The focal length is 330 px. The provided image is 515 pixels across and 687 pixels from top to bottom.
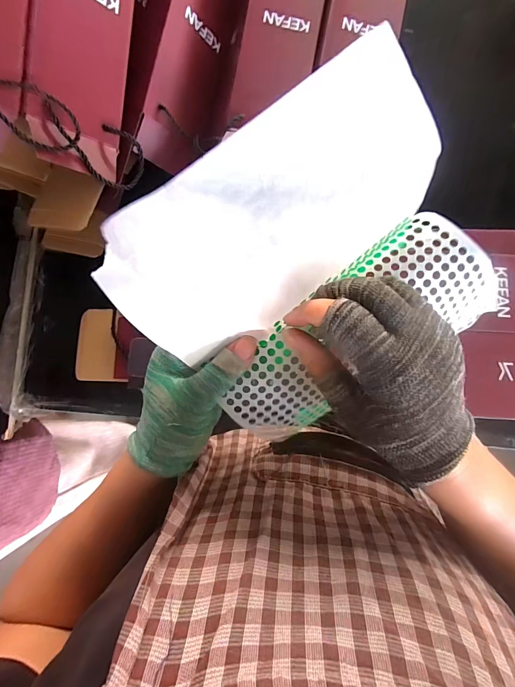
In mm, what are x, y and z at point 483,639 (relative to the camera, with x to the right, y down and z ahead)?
(115, 151, 170)

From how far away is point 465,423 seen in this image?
191 mm

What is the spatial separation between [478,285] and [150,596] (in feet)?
0.944

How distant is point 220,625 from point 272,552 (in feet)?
0.163

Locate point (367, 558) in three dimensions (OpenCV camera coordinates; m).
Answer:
(0.068, 0.133, 0.206)

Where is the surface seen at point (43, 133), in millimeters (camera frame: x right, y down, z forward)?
(-235, -230, 356)

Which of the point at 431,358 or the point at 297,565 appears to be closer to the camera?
the point at 431,358

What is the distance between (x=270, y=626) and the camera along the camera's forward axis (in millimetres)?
174

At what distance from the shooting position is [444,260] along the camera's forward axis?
0.747ft

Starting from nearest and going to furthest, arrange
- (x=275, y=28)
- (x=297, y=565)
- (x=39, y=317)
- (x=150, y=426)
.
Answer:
(x=297, y=565)
(x=150, y=426)
(x=275, y=28)
(x=39, y=317)

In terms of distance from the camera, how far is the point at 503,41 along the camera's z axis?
0.515 m

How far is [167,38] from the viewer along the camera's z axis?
430mm

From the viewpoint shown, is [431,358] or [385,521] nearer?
[431,358]

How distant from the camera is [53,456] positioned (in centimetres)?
77.4

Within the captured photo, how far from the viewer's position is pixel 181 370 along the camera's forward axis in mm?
237

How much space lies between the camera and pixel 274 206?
18.6cm

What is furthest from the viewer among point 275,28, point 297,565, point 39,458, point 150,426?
point 39,458

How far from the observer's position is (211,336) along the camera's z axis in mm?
221

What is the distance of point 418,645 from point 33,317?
587 millimetres

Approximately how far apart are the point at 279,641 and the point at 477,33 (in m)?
0.797

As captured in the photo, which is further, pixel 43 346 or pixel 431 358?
pixel 43 346

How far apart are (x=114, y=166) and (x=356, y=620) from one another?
49.1 centimetres

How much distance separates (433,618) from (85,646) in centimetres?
18.5
